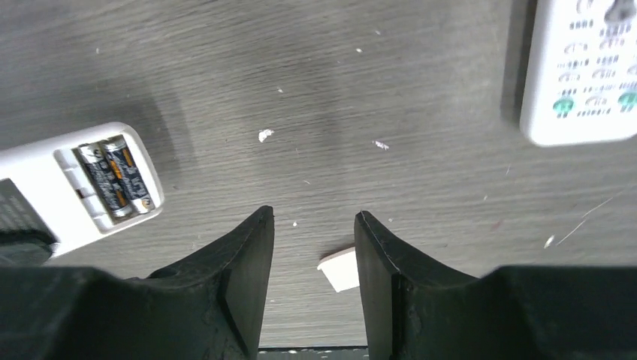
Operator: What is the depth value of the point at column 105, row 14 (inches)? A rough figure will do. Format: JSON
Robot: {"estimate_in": 6}
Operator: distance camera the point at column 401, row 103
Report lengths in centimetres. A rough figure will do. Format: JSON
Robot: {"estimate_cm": 17}
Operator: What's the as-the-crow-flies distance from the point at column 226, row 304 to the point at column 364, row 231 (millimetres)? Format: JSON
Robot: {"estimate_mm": 60}
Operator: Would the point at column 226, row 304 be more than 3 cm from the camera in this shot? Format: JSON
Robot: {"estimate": true}
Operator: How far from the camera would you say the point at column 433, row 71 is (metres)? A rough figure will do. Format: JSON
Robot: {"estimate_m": 0.16}
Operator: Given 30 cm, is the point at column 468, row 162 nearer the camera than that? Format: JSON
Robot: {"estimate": true}
